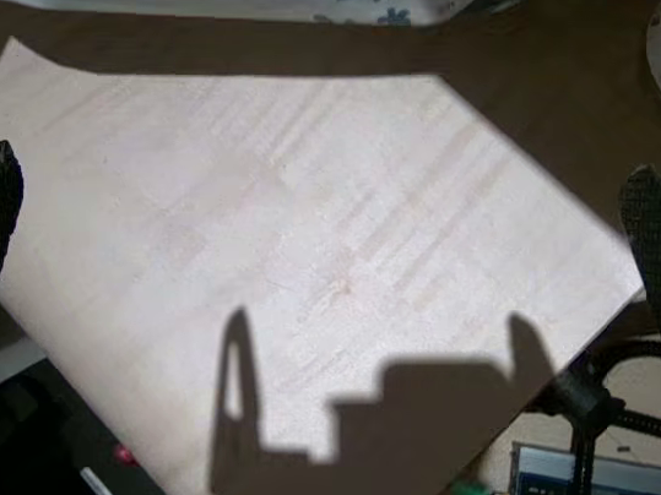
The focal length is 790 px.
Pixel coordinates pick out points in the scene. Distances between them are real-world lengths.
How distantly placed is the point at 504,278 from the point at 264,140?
118mm

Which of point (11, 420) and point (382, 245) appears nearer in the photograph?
point (382, 245)

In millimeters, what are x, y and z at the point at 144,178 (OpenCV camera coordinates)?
(-85, -32, 355)

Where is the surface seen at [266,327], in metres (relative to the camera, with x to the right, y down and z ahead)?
(-0.028, 0.034, 0.341)

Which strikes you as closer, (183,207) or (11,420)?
(183,207)

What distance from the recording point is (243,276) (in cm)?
34.5

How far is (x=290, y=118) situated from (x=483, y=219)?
94 millimetres

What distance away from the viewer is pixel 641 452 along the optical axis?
1087mm

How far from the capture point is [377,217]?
0.34 m

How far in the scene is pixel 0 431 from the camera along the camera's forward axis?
902 millimetres

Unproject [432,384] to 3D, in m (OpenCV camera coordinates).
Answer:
(0.040, 0.055, 0.332)

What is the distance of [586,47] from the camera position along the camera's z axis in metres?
0.34

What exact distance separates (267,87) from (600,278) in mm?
161

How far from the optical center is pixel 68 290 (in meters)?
0.35

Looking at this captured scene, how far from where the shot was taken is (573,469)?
1117mm

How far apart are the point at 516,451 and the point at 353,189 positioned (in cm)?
87.9

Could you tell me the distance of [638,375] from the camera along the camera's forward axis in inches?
41.85

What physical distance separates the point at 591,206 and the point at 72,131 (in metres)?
0.23

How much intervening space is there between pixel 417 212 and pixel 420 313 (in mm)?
42

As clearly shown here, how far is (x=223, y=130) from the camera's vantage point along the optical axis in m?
0.35
